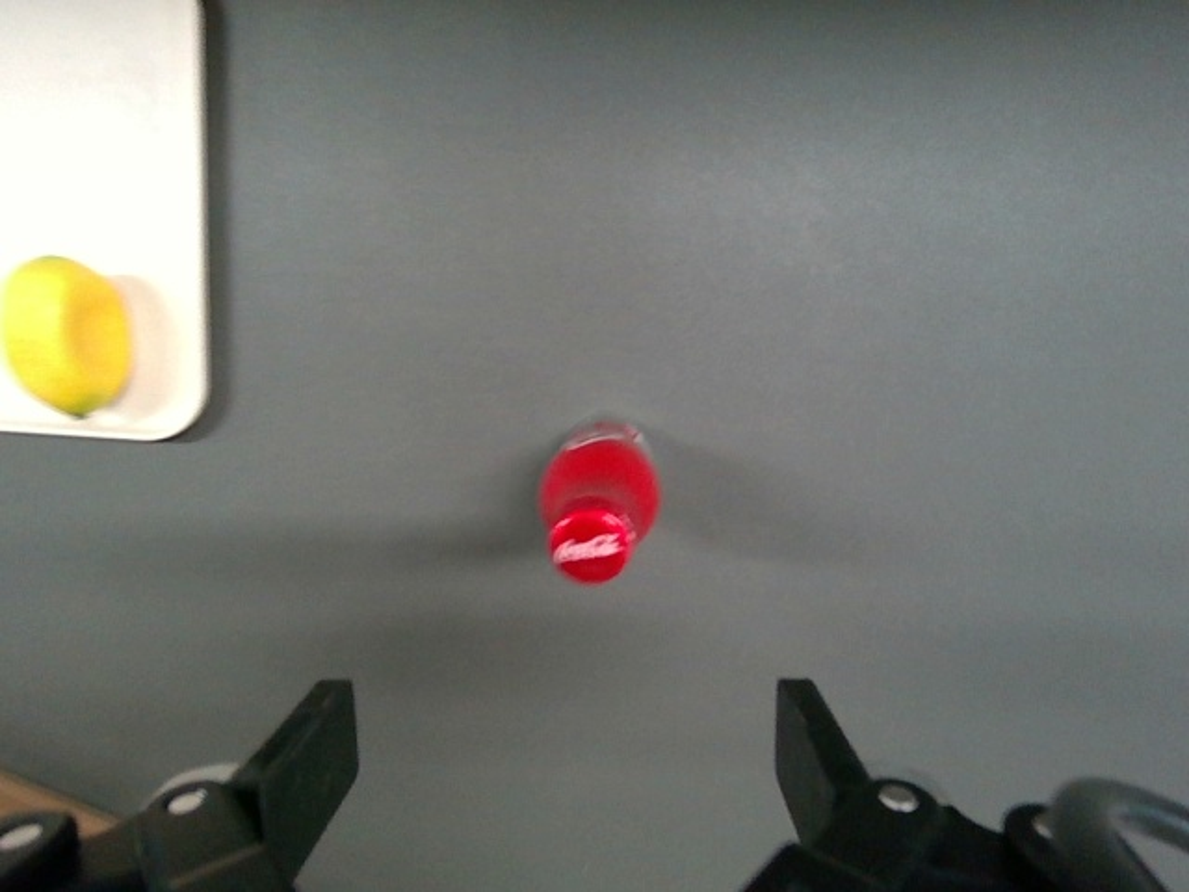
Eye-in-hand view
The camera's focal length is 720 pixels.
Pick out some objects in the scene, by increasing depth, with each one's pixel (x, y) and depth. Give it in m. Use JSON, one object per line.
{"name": "red Coca-Cola bottle", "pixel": [601, 495], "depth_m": 0.278}
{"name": "yellow lemon", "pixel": [65, 326], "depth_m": 0.364}
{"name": "white tray", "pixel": [103, 103], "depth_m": 0.382}

